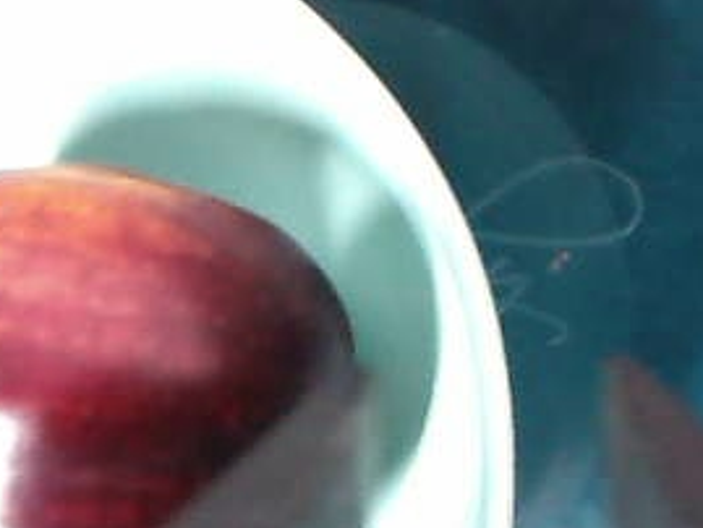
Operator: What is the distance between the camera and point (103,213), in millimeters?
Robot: 129 mm.
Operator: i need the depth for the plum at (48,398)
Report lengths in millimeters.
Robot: 123 mm.
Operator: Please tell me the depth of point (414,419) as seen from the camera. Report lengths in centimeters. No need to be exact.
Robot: 14 cm.
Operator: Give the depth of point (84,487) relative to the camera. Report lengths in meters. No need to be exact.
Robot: 0.12 m.
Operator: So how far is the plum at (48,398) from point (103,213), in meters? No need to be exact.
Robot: 0.02 m.
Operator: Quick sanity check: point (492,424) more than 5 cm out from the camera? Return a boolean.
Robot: True
